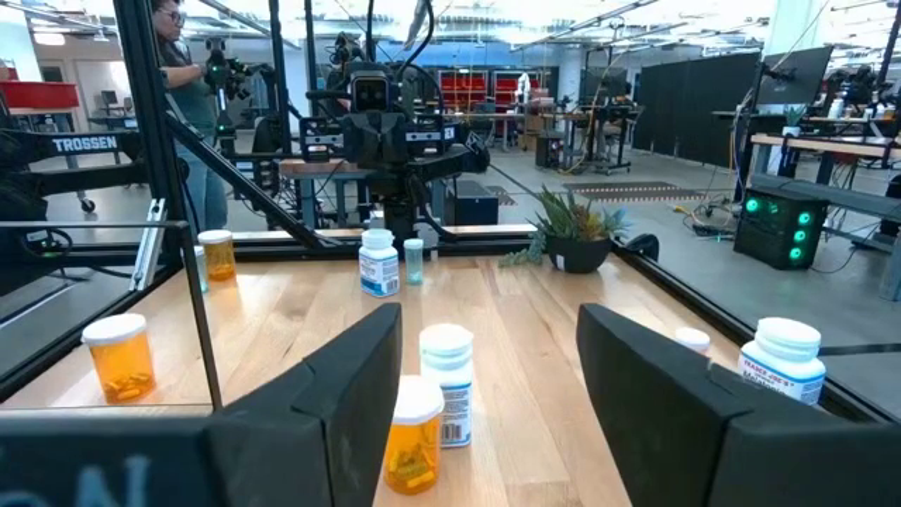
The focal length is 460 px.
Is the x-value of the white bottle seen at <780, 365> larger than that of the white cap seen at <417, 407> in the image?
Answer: Yes.
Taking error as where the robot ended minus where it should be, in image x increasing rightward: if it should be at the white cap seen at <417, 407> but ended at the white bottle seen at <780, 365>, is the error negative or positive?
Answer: Positive.
